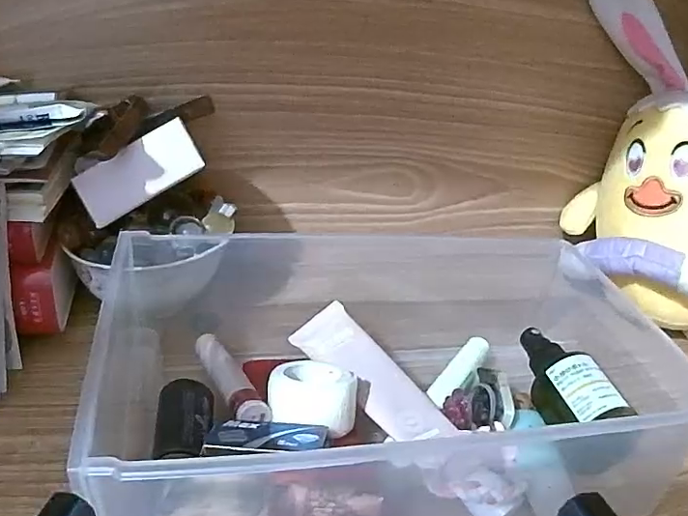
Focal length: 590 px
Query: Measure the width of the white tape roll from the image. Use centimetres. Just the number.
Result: 4.0
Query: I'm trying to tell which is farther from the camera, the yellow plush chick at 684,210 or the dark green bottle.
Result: yellow plush chick
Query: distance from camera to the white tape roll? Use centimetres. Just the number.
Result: 25.3
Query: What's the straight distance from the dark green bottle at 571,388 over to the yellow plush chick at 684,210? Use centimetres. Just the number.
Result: 17.6
